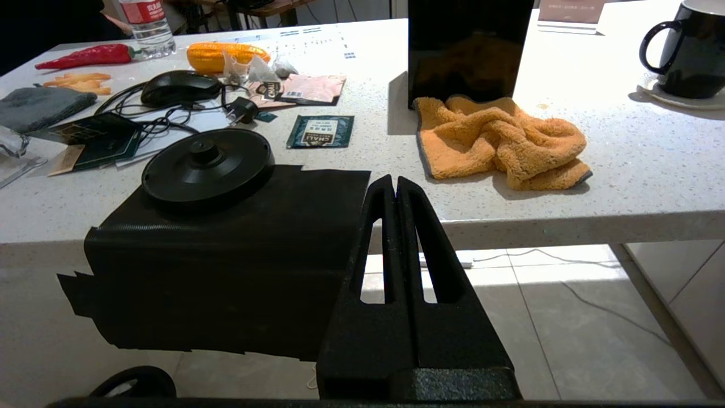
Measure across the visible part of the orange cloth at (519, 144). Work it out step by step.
True size ≈ 16.6 cm
Opposite edges: (418, 141), (585, 146)
Size in pixels = √((585 - 418)² + (146 - 141)²) = 167 px
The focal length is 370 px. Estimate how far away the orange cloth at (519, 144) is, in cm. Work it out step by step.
Depth = focal length × true size / size in pixels = 370 × 16.6 / 167 = 36.8 cm
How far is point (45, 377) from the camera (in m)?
0.771
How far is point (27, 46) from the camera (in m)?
0.805
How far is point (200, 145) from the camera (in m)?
0.383
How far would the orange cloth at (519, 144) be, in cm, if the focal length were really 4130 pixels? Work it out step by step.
Depth = focal length × true size / size in pixels = 4130 × 16.6 / 167 = 410.5 cm
